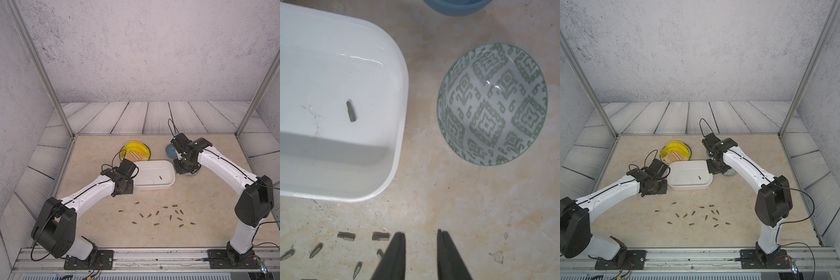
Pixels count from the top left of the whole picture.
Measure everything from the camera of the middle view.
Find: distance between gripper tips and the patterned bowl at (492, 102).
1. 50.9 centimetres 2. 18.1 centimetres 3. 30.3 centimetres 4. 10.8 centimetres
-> 2. 18.1 centimetres
